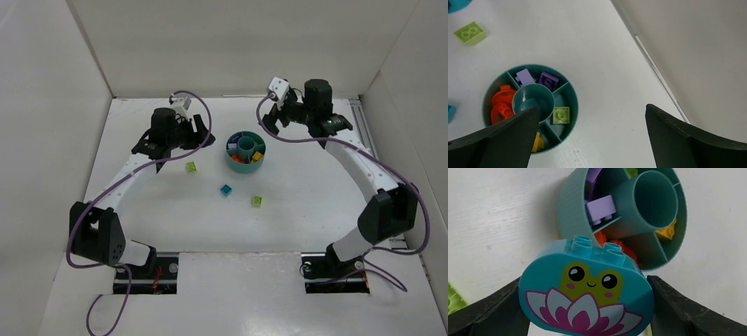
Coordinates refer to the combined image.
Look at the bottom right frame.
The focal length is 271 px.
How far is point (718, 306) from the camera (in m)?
0.501
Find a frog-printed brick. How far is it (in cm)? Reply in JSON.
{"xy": [586, 299], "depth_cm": 12.0}
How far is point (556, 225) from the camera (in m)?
0.347
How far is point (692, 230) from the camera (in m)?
0.480
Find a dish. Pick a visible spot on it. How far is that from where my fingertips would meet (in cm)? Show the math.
Where the fingertips would meet: at (588, 281), depth ≈ 14.9 cm
Dish: at (573, 193), depth ≈ 28.1 cm
Ahead = object depth - fingertip depth = 28.1 - 14.9 = 13.2 cm
Right of the fingertips ≈ -2.1 cm
Down from the fingertips ≈ -7.7 cm
Total distance = √(ahead² + right² + down²) = √(13.2² + (-2.1)² + (-7.7)²) = 15.4 cm
